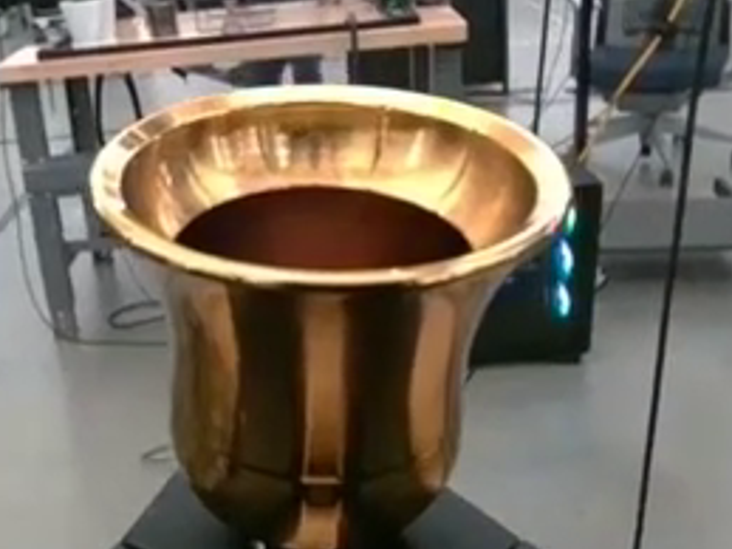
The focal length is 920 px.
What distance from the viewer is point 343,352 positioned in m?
0.07

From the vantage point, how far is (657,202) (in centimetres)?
326.9

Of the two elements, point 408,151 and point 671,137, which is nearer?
point 408,151

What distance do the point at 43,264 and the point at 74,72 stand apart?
0.67m

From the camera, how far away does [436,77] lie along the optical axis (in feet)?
8.41

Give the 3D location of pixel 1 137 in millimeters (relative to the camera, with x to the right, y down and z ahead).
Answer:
(-2032, -771, 4857)

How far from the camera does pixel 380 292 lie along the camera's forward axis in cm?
6.7

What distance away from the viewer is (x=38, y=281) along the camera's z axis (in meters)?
3.14

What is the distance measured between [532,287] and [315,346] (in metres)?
2.46

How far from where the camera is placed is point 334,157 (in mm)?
97

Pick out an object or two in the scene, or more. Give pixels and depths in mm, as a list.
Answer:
- short holder [317, 315]: 67 mm

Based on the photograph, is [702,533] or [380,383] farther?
[702,533]

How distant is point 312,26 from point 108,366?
110.1cm

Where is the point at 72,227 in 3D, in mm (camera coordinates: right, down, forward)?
(-949, -152, 2843)

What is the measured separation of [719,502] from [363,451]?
212.9cm

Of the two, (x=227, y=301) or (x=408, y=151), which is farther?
(x=408, y=151)

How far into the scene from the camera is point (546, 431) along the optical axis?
2265 mm

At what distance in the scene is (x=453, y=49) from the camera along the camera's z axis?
8.270 ft
